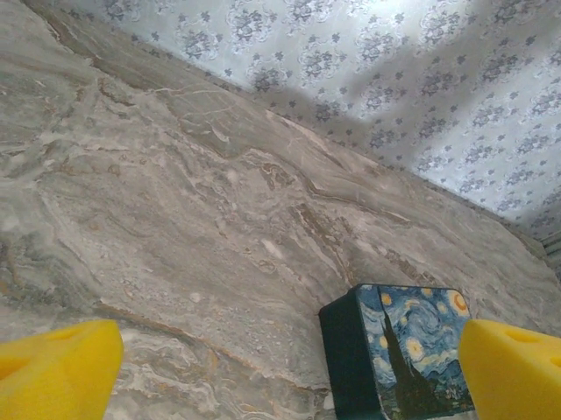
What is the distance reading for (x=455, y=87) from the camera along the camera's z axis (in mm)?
534

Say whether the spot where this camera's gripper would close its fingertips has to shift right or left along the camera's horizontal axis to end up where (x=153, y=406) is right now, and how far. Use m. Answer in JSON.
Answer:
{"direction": "left", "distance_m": 0.110}

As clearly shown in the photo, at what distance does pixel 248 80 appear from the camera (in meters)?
0.553

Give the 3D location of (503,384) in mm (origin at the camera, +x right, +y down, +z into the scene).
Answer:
(49, 39, 76)

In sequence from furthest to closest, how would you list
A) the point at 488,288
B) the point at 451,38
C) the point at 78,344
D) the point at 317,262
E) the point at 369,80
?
the point at 488,288, the point at 369,80, the point at 451,38, the point at 317,262, the point at 78,344

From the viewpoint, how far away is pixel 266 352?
1.157ft

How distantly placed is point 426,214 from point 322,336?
0.345 m

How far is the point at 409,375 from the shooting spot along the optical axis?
0.327 meters

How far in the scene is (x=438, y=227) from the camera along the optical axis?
2.037 ft

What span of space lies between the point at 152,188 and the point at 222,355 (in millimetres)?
197

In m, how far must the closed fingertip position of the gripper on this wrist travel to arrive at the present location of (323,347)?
0.319

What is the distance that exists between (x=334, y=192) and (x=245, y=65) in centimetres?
24.1

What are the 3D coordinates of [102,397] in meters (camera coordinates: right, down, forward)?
(-0.046, 0.047, 0.086)

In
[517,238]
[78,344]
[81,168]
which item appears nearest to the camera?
[78,344]

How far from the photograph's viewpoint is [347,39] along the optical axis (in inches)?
19.35

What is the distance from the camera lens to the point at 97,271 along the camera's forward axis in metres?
0.317

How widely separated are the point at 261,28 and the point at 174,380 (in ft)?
1.496

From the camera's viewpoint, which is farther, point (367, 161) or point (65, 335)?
point (367, 161)

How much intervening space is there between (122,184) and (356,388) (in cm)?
32.2

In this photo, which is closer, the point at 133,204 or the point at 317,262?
the point at 133,204

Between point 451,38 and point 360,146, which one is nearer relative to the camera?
point 451,38

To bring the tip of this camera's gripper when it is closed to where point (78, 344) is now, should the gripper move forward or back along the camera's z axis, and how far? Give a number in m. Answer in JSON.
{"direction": "back", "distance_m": 0.017}

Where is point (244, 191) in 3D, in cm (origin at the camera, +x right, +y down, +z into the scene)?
(-5.2, -2.5, 45.2)

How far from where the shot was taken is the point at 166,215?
0.381m

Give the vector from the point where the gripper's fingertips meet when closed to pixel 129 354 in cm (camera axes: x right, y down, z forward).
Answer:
(-13.6, 9.0, 20.2)

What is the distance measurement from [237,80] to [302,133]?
0.443 ft

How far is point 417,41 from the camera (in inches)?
19.11
